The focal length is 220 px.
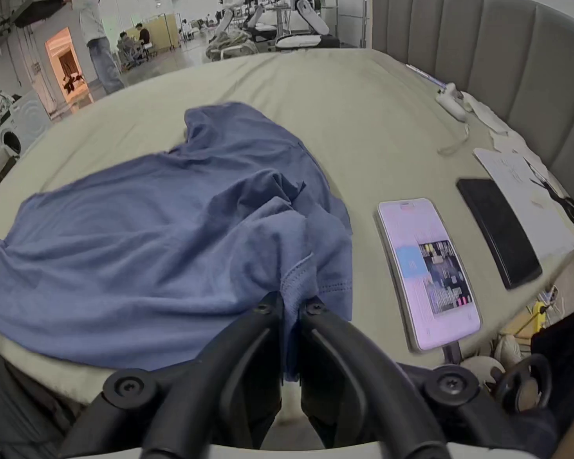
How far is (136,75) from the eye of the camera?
3.248 m

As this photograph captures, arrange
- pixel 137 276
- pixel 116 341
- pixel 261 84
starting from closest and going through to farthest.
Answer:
1. pixel 116 341
2. pixel 137 276
3. pixel 261 84

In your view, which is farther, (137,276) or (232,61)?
(232,61)

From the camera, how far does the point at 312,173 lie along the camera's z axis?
0.817ft

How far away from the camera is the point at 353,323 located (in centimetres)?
16.4

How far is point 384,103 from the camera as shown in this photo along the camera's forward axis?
386 millimetres

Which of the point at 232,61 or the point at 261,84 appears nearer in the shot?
the point at 261,84

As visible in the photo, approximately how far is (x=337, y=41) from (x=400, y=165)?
8.263 ft

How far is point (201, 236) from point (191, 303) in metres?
0.069

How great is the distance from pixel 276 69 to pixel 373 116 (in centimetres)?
41.1

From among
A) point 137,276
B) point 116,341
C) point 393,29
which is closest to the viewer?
point 116,341

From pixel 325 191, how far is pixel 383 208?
0.065 meters

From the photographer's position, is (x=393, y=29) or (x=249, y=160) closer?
(x=249, y=160)

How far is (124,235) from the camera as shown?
0.210m

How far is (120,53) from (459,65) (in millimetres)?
7192

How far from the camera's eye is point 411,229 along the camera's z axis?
0.200 meters

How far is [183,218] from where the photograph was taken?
22.1 centimetres

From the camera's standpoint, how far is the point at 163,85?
0.611 m

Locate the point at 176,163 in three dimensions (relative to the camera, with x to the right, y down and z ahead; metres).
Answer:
(-0.156, -0.090, 0.279)

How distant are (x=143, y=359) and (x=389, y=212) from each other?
263mm

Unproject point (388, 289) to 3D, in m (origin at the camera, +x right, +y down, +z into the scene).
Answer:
(0.088, 0.055, 0.179)

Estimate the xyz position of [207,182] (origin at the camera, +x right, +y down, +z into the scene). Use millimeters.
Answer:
(-97, -55, 255)

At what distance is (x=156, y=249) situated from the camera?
19.5 cm
